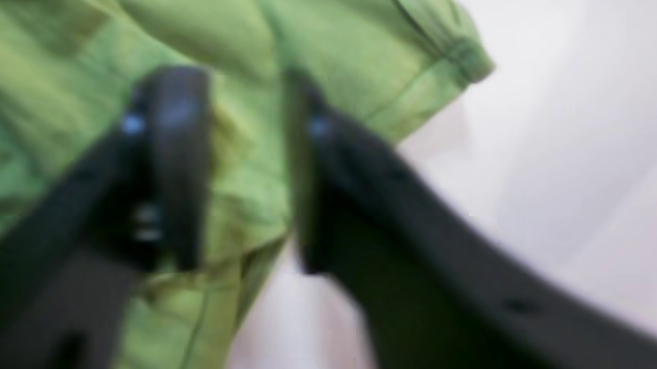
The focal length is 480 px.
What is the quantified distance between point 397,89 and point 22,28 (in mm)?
114

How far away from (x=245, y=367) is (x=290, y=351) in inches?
0.75

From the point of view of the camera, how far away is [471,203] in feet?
0.743

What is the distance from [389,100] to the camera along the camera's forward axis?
0.519 feet

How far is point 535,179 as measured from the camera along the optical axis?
0.240 meters

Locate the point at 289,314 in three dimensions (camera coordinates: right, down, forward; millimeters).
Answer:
(-16, 51, 197)

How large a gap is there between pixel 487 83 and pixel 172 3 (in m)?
0.142

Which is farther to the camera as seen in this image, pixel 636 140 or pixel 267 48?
pixel 636 140

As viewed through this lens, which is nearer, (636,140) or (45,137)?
(45,137)

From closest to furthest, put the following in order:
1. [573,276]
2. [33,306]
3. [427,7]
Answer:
[33,306] < [427,7] < [573,276]

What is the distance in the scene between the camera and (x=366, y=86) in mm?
156

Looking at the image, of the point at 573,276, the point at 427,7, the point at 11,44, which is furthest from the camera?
the point at 573,276

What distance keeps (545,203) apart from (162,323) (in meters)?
0.181

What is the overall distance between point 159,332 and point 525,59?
188 millimetres

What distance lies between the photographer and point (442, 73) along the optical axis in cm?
16.3

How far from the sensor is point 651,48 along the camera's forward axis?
257 mm

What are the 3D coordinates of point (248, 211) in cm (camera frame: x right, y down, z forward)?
(-2.6, 0.9, 15.5)

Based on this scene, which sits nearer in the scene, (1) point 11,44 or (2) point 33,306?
(2) point 33,306

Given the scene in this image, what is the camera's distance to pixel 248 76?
0.488ft

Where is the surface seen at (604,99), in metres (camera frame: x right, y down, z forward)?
(0.128, -0.041, 0.250)

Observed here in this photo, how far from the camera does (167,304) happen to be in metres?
0.153

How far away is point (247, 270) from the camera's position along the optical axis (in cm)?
16.5

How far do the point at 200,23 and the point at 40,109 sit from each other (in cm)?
5.2
